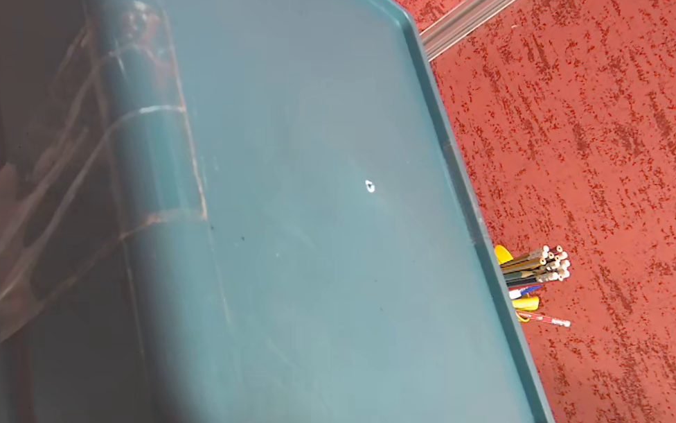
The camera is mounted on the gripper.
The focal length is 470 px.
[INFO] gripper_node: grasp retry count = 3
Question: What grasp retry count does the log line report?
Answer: 3 retries

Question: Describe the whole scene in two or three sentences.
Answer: A large, smooth teal surface with a raised rim fills much of the view, with something clear and shiny over its darker left side. Beyond its right edge is a mottled red surface, where a bunch of pencils and other items, some of them yellow, pokes out.

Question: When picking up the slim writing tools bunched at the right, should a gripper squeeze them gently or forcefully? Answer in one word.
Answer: Gently

Question: Measure the straight-line distance from pixel (496,318) to the point located at (298,222). (in cm) Roughly is fine. Write numbers in words.
Answer: Twelve centimetres.

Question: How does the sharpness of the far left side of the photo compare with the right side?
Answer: The left is blurrier

